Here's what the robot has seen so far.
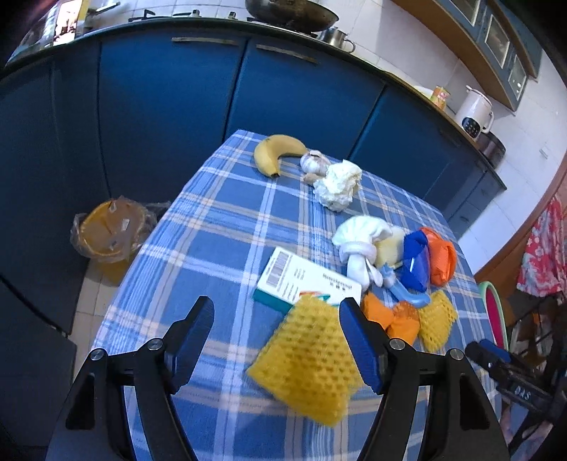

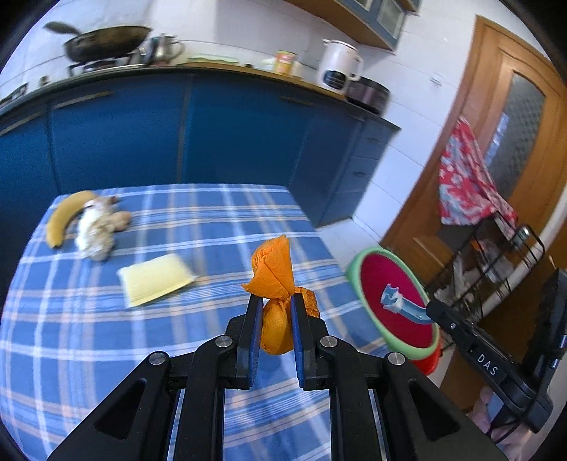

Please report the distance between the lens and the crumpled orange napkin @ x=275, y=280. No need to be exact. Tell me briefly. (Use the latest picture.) 114 mm from the camera.
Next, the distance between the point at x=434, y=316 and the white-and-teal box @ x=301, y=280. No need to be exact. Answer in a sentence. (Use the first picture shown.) It comes to 176 mm.
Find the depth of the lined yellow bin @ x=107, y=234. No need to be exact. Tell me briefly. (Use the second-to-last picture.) Approximately 508 mm.
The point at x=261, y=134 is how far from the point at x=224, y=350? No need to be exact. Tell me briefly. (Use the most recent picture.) Best guess: 715 mm.
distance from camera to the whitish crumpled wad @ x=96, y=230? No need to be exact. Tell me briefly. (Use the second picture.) 204 mm from the camera.
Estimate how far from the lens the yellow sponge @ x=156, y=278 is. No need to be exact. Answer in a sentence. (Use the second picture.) Its depth is about 223 mm.
